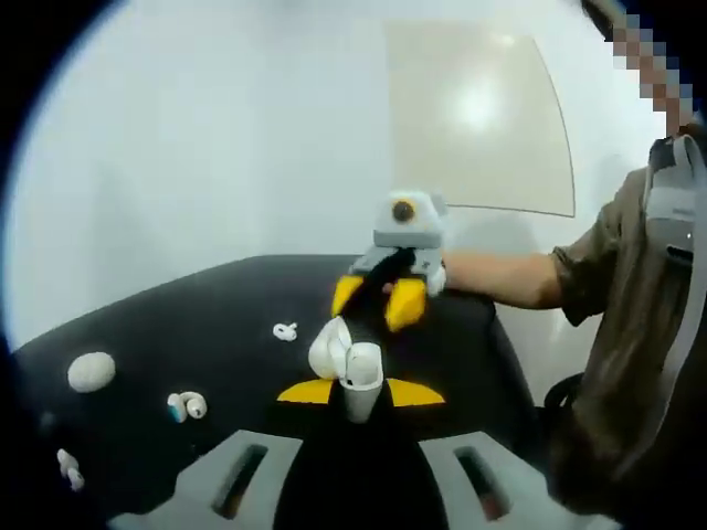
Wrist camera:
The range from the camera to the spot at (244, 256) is 73.2 cm.
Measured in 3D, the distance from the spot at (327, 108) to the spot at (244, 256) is 56.9 cm.
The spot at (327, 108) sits 61.8 cm from the camera.
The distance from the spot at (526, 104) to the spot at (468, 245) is 52.7 cm.
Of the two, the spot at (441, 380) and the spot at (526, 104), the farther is the spot at (526, 104).
